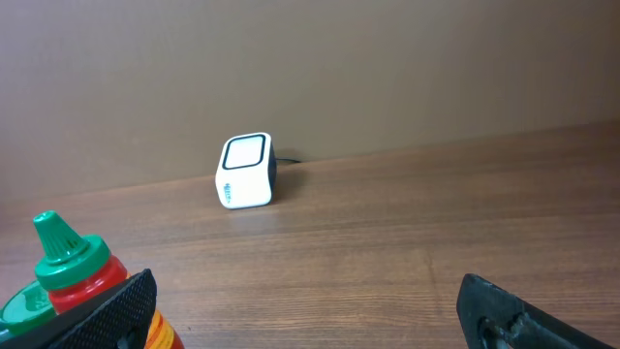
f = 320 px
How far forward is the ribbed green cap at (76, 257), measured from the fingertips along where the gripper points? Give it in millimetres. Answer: approximately 77 millimetres
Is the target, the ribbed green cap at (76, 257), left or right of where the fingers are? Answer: left
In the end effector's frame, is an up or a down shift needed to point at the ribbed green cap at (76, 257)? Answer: down
